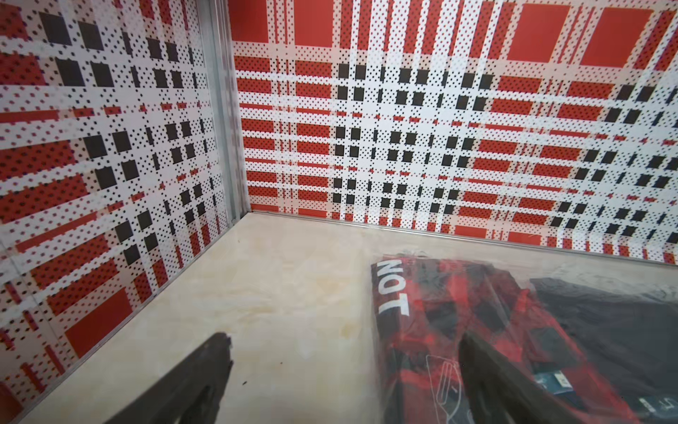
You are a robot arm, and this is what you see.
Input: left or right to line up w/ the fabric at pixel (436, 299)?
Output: Right.
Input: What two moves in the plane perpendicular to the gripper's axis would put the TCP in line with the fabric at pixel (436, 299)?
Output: Right: 11.1 cm; down: 12.4 cm.
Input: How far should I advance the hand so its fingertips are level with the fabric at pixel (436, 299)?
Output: About 14.0 cm.
